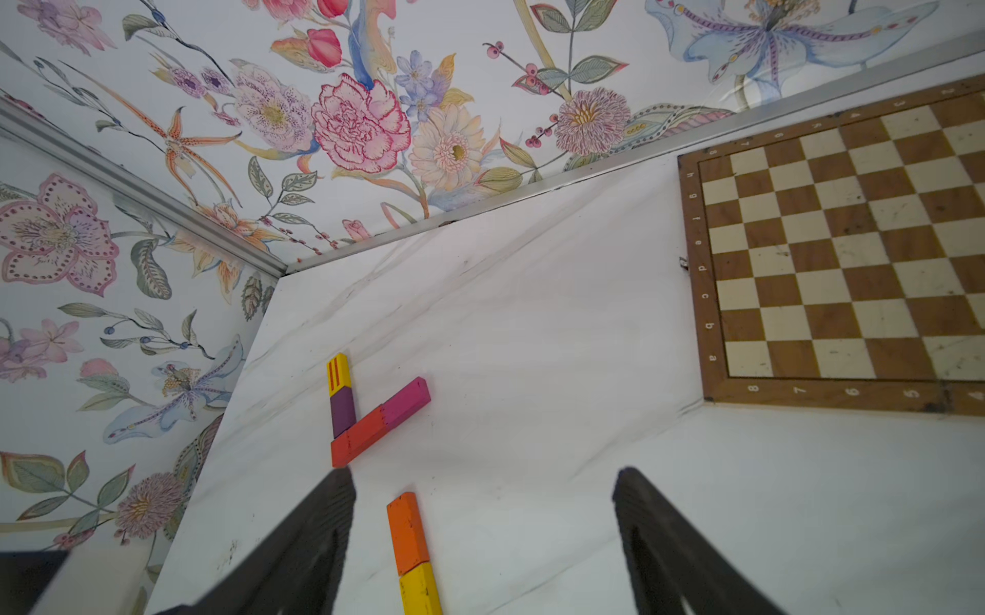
Q: how far ahead along the gripper direction is the orange block seen at [412, 556]
A: The fingertips would draw level with the orange block seen at [412, 556] after a forward move of 12.3cm.
Q: how far ahead along the gripper direction is the magenta block seen at [412, 398]
A: The fingertips would draw level with the magenta block seen at [412, 398] after a forward move of 24.9cm.
Q: how far ahead along the gripper direction is the yellow block seen at [418, 590]
A: The fingertips would draw level with the yellow block seen at [418, 590] after a forward move of 10.1cm.
